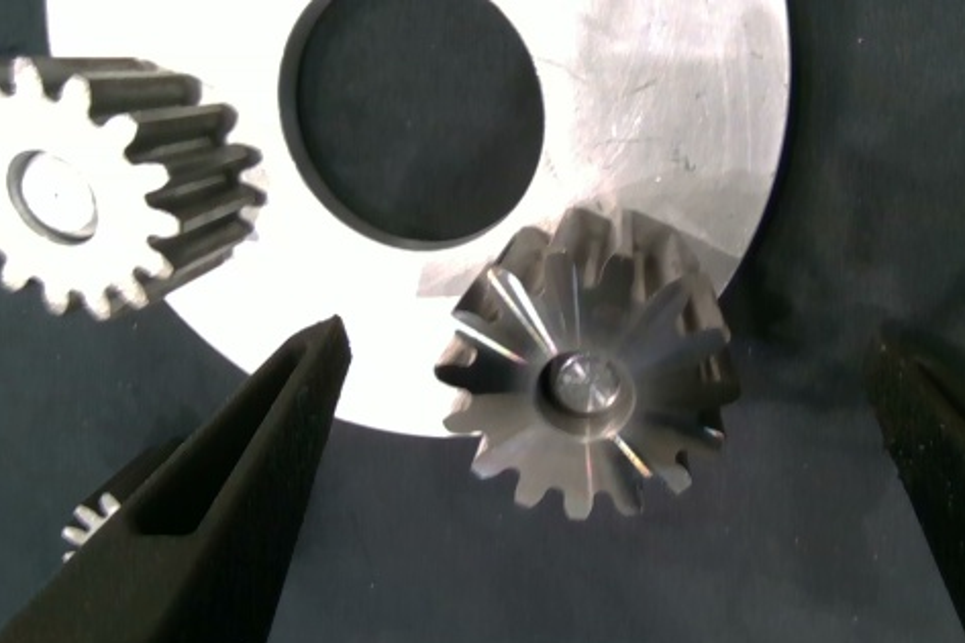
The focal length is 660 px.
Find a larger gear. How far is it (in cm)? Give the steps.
Position in the image: (584, 360)
Endpoints: (450, 425), (719, 313)
Size in pixels = √((719 − 450)² + (425 − 313)²) = 291 px
True size ≈ 4.6 cm
Depth = focal length × true size / size in pixels = 660 × 4.6 / 291 = 10.4 cm
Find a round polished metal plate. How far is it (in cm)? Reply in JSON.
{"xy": [662, 70], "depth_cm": 11.5}
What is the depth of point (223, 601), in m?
0.08
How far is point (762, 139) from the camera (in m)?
0.12
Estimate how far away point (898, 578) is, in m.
0.17
